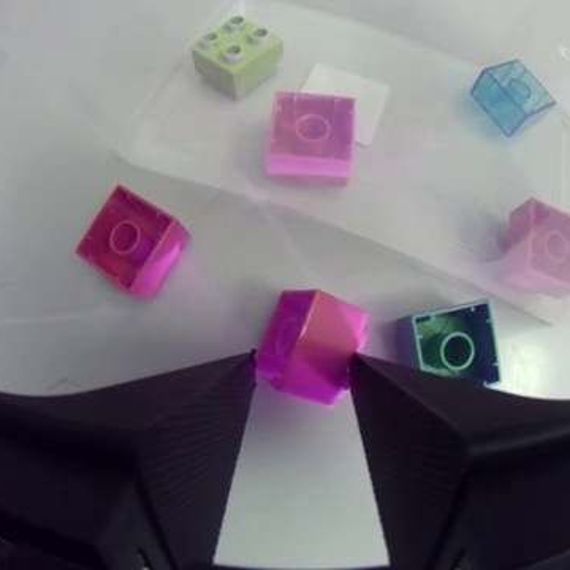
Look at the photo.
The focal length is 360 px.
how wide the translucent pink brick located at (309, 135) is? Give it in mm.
32 mm
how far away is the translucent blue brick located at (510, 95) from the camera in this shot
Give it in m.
0.135 m
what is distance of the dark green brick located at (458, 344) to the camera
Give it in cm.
11.8 cm
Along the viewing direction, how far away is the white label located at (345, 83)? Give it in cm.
16.1 cm
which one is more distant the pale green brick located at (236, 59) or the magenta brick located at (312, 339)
the pale green brick
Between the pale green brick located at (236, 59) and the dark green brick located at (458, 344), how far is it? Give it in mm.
147 mm
